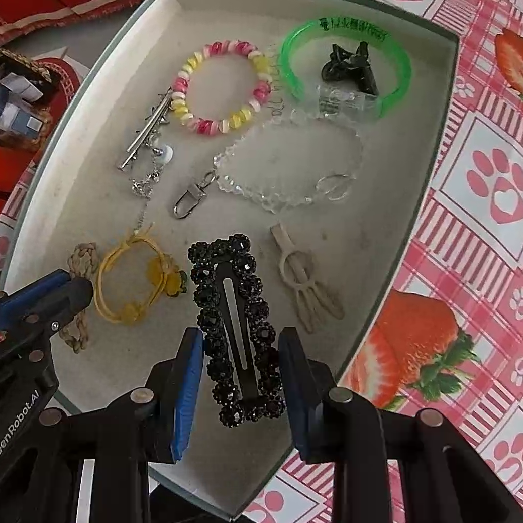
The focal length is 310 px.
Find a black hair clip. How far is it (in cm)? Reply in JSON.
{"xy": [217, 260], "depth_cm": 13.1}
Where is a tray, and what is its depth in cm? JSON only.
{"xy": [78, 199], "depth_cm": 19.4}
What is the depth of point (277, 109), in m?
0.16
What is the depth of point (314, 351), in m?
0.15
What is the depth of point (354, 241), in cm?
14.4
